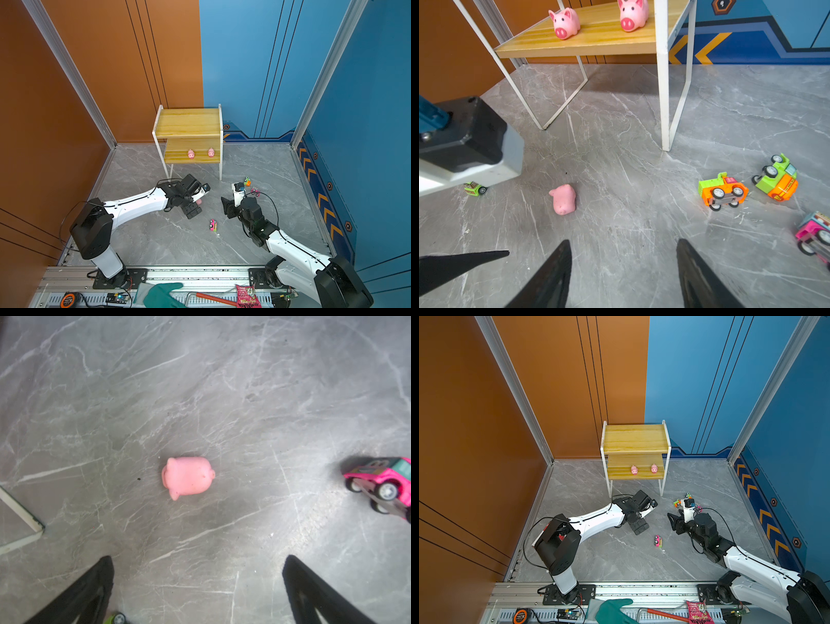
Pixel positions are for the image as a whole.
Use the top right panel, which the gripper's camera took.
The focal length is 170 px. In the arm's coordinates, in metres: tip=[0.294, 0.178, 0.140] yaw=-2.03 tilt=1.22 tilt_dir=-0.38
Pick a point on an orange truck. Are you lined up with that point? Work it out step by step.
Orange truck: at (722, 191)
Spot straight below the gripper: (645, 282)
Offset right in the image ~ 0.101 m
Offset up in the image ~ 0.075 m
Image right, in the arm's axes = (cos(yaw), sin(yaw)) = (cos(-2.03), sin(-2.03)) = (-0.443, -0.896)
Image up, in the arm's axes = (-sin(yaw), cos(yaw)) = (0.896, -0.443)
Move = offset right * image right + offset up * image up = 0.101 * (-0.443, -0.896) + 0.075 * (0.896, -0.443) = (0.022, -0.124) m
Target = tip + move = (0.294, 0.178) + (0.022, -0.124) = (0.316, 0.054) m
Distance to move = sqrt(0.022**2 + (-0.124)**2) = 0.126 m
Lined up (within 0.02 m)? 0.126 >= 0.02, so no
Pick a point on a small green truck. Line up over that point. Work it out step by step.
Small green truck: at (475, 189)
Spot straight below the gripper: (645, 282)
Offset right in the image ~ -0.283 m
Offset up in the image ~ 0.129 m
Image right, in the arm's axes = (cos(yaw), sin(yaw)) = (cos(-2.03), sin(-2.03)) = (-0.443, -0.896)
Image up, in the arm's axes = (-sin(yaw), cos(yaw)) = (0.896, -0.443)
Move = offset right * image right + offset up * image up = -0.283 * (-0.443, -0.896) + 0.129 * (0.896, -0.443) = (0.241, 0.196) m
Target = tip + move = (0.294, 0.178) + (0.241, 0.196) = (0.535, 0.374) m
Distance to move = sqrt(0.241**2 + 0.196**2) = 0.311 m
Lined up before the move (within 0.02 m)? 0.311 >= 0.02, so no
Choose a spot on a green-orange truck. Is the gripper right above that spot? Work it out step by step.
Green-orange truck: at (775, 178)
Spot straight below the gripper: (645, 282)
Offset right in the image ~ 0.167 m
Offset up in the image ~ 0.087 m
Image right, in the arm's axes = (cos(yaw), sin(yaw)) = (cos(-2.03), sin(-2.03)) = (-0.443, -0.896)
Image up, in the arm's axes = (-sin(yaw), cos(yaw)) = (0.896, -0.443)
Move = offset right * image right + offset up * image up = 0.167 * (-0.443, -0.896) + 0.087 * (0.896, -0.443) = (0.004, -0.188) m
Target = tip + move = (0.294, 0.178) + (0.004, -0.188) = (0.298, -0.010) m
Distance to move = sqrt(0.004**2 + (-0.188)**2) = 0.188 m
Lined up (within 0.02 m)? 0.188 >= 0.02, so no
